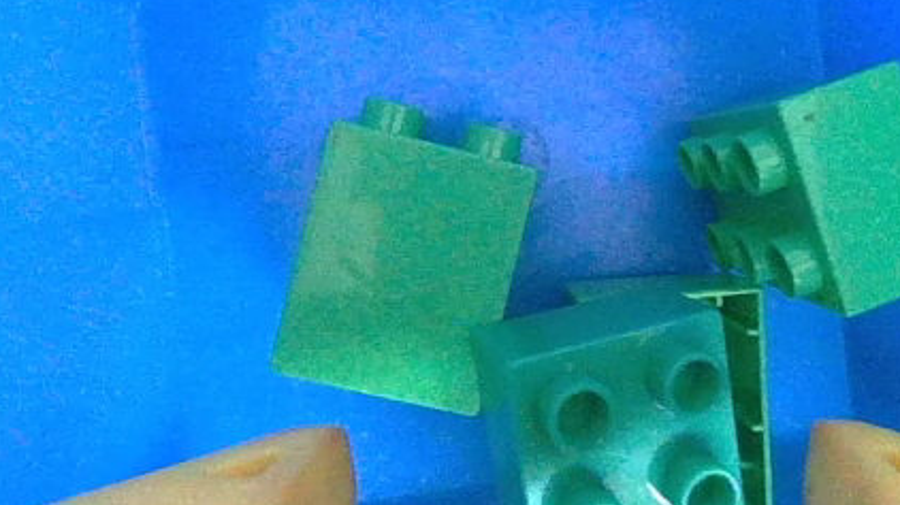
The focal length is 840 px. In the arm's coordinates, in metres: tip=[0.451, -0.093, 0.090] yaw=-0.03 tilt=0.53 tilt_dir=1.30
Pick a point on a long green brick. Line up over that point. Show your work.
Long green brick: at (630, 486)
Going straight down, the gripper lands at: (560, 434)
Offset right in the image ≈ 0.010 m
Offset up in the image ≈ -0.008 m
Image right, in the arm's axes = (cos(yaw), sin(yaw)) = (cos(-0.03), sin(-0.03)) = (1.000, -0.030)
Image up, in the arm's axes = (-sin(yaw), cos(yaw)) = (0.030, 1.000)
Move = offset right * image right + offset up * image up = 0.010 * (1.000, -0.030) + (-0.008) * (0.030, 1.000) = (0.010, -0.008) m
Goal = tip + move = (0.451, -0.093) + (0.010, -0.008) = (0.461, -0.101) m
Length of the move = sqrt(0.010^2 + (-0.008)^2) = 0.013 m
Already lined up (within 0.02 m)? 0.013 < 0.02, so yes
